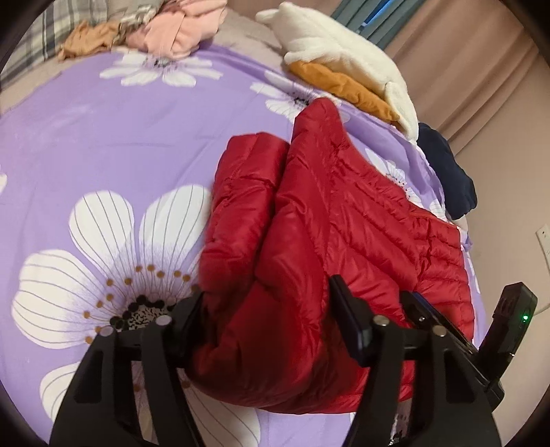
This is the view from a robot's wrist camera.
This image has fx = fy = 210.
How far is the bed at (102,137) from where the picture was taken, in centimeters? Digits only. 15.0
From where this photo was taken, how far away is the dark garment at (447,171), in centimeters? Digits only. 43.8
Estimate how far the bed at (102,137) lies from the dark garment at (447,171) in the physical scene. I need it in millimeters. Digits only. 722
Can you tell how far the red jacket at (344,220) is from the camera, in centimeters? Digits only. 14.4
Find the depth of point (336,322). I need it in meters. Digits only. 0.097
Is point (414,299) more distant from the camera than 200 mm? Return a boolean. false
